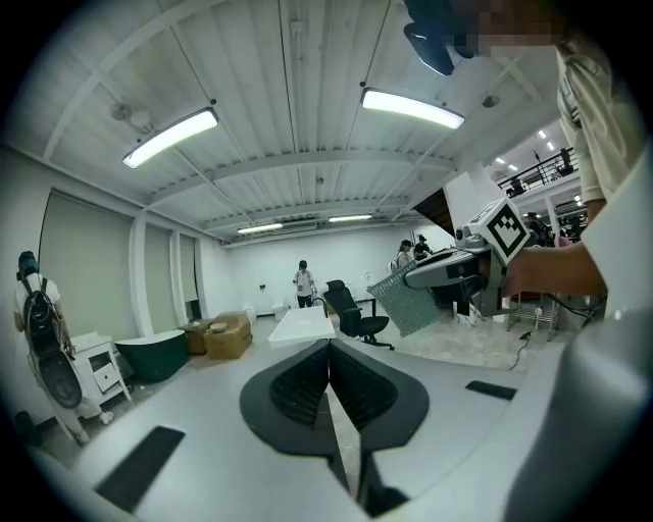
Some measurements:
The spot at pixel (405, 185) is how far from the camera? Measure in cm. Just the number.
323.2
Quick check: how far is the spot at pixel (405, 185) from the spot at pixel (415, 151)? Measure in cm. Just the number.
123.8
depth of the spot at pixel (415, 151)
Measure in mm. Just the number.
2056
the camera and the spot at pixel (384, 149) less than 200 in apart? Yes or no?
Yes
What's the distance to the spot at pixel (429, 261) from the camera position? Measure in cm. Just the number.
22.8
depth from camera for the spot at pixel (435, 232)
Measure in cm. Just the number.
532.6
